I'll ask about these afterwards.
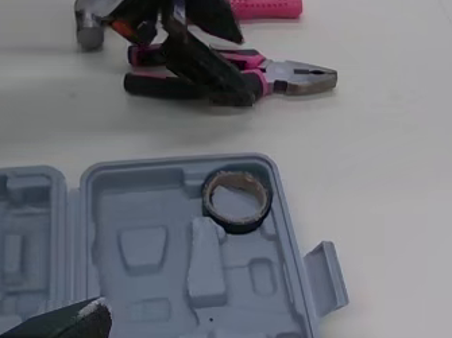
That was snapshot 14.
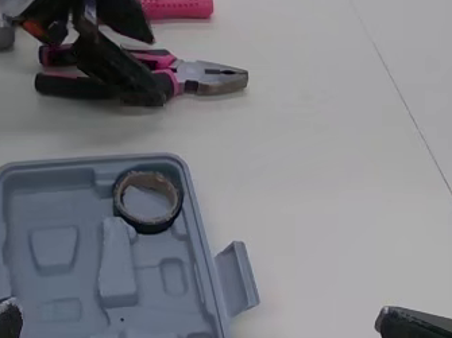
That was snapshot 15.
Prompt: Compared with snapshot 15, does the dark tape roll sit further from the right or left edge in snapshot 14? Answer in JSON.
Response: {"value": "left"}

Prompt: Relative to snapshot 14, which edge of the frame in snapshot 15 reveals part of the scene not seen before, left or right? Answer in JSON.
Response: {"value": "right"}

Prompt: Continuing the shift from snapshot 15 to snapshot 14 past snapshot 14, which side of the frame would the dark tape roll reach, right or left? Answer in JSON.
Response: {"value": "right"}

